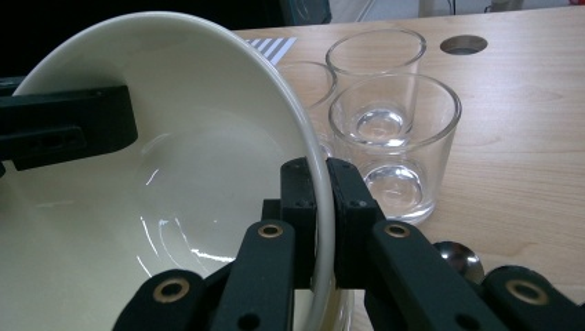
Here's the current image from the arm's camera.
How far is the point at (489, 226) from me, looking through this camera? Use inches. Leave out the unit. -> 7.8
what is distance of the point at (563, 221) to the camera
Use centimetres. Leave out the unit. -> 18.9
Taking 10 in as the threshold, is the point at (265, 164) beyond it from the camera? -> nope
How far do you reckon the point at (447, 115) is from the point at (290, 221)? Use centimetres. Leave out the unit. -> 14.1
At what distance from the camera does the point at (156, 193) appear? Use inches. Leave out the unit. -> 5.8
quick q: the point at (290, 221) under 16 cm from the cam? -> yep
